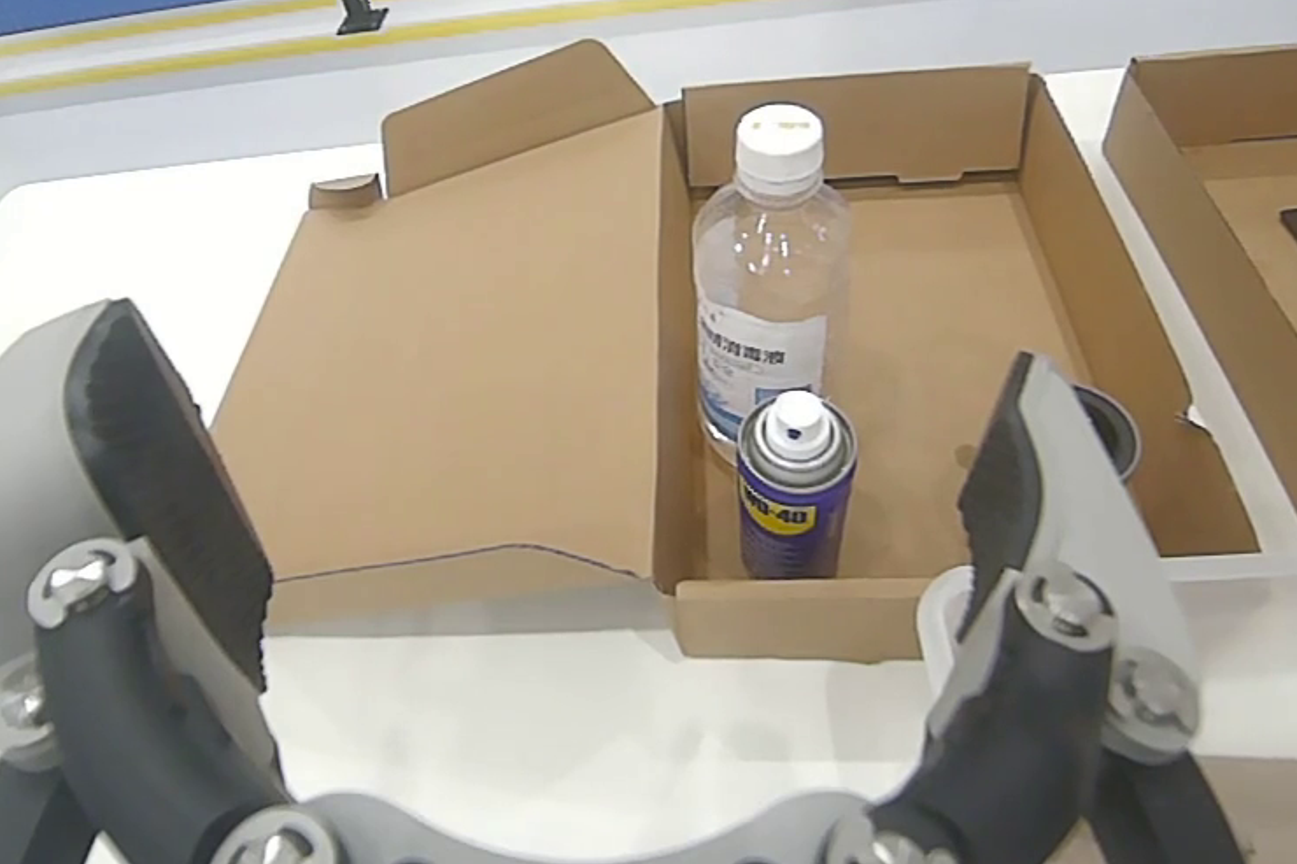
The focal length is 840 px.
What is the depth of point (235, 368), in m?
0.504
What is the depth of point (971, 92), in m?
0.484
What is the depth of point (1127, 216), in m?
0.479
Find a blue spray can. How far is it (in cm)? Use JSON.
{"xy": [798, 482], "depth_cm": 29.8}
